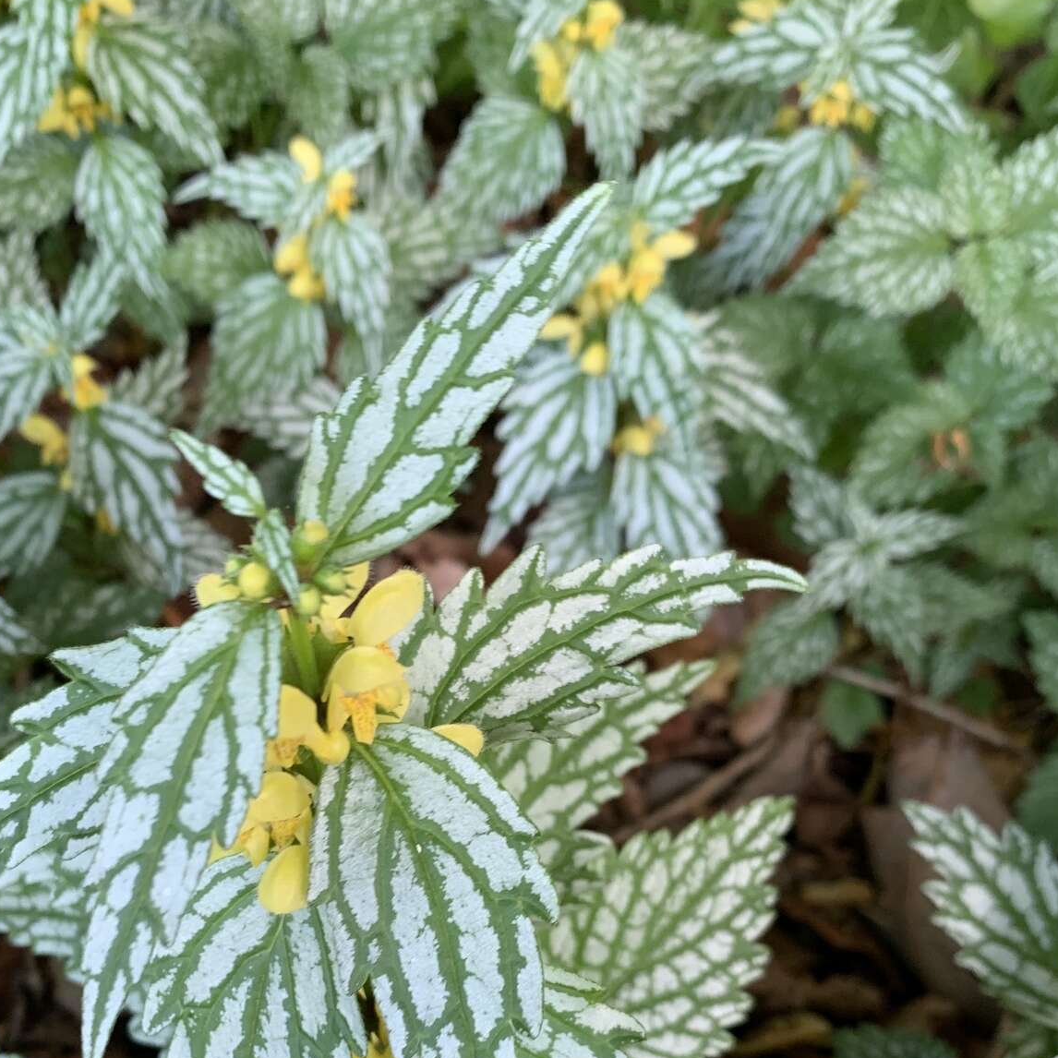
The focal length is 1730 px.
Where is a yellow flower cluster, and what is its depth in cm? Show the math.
Position in the image: (325, 706)
Endpoints: (276, 910), (352, 566)
Apparent size = sqrt((352 - 276)^2 + (910 - 566)^2) = 352 px
Real size: about 4.1 cm
Distance = focal length * real size / apparent size = 1730 * 4.1 / 352 = 20.2 cm
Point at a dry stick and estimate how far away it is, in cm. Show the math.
Position in the image: (927, 706)
Endpoints: (832, 667), (1023, 746)
Apparent size = sqrt((1023 - 832)^2 + (746 - 667)^2) = 207 px
Real size: about 5.1 cm
Distance = focal length * real size / apparent size = 1730 * 5.1 / 207 = 42.6 cm
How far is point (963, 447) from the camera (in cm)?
39.7
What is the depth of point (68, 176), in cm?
37.3
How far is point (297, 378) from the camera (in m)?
0.375
